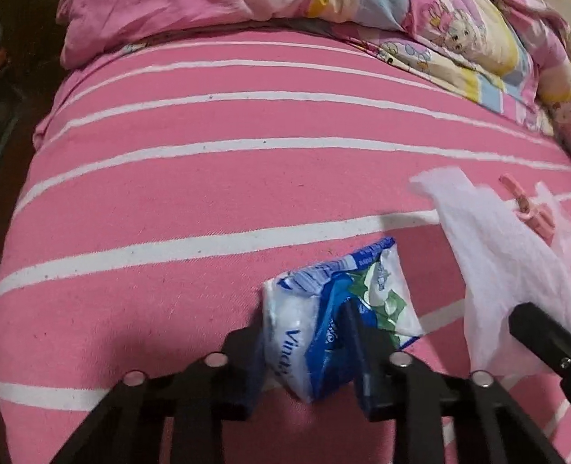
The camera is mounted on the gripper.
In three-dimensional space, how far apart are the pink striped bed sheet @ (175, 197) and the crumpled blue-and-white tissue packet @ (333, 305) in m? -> 0.098 metres
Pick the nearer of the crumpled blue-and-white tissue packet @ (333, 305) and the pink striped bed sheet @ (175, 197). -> the crumpled blue-and-white tissue packet
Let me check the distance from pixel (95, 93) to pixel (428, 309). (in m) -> 0.318 metres
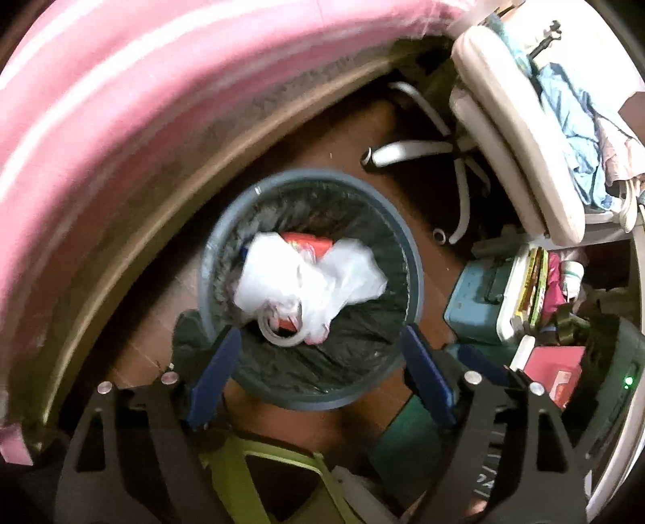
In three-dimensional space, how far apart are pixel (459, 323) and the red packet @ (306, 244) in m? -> 0.564 metres
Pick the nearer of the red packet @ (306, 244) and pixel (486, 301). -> the red packet @ (306, 244)
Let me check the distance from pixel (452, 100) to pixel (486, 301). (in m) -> 0.547 metres
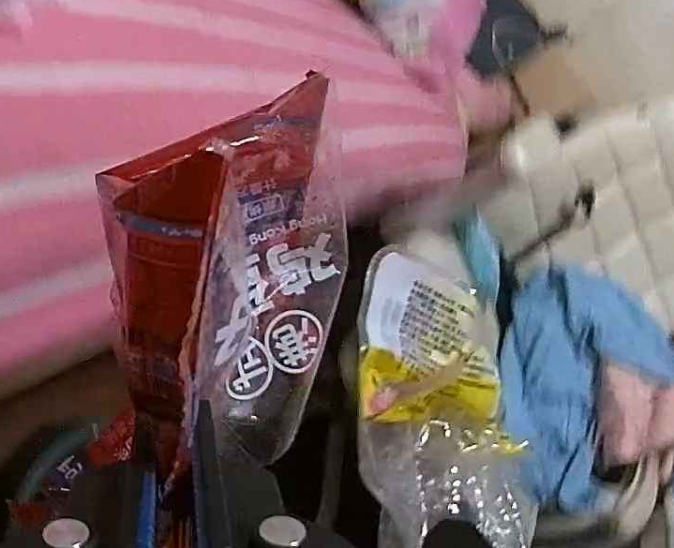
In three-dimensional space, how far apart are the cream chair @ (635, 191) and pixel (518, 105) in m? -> 0.523 metres
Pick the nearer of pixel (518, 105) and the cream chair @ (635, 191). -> the cream chair @ (635, 191)
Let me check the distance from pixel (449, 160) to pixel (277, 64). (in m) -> 0.636 metres
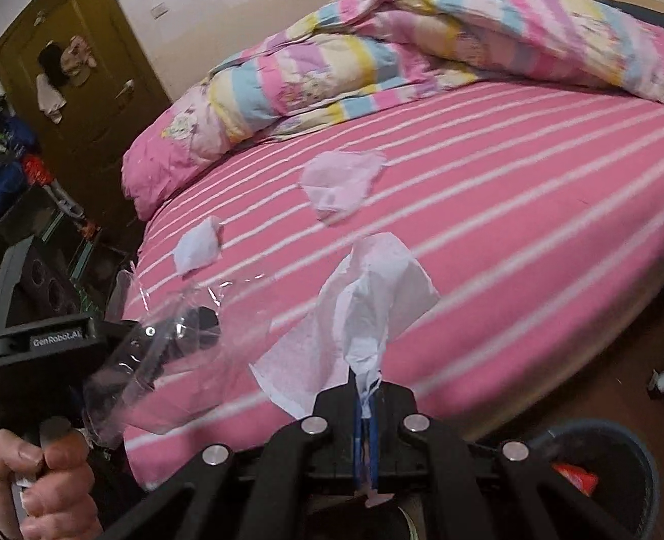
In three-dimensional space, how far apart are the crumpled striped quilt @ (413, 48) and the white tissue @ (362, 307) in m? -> 0.762 metres
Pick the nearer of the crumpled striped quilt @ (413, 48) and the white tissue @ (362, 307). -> the white tissue
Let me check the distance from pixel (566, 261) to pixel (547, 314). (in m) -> 0.065 metres
